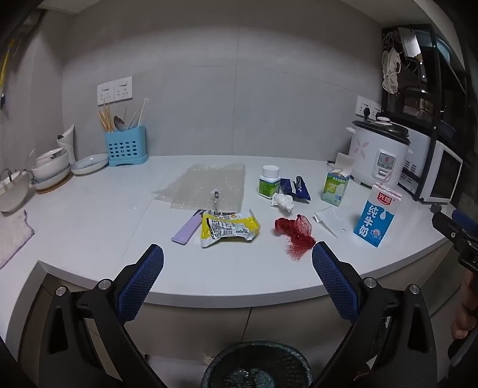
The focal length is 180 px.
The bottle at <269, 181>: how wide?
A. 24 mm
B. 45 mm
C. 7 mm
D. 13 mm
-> B. 45 mm
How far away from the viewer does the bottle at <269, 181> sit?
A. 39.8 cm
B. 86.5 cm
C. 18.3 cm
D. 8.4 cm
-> A. 39.8 cm
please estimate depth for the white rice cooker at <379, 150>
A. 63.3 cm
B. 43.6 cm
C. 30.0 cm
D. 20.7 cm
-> B. 43.6 cm
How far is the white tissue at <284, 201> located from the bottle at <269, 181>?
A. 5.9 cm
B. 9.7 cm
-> A. 5.9 cm
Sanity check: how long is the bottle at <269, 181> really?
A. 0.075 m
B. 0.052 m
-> A. 0.075 m
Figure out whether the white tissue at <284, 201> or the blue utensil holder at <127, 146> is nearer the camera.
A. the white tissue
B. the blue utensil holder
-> A. the white tissue
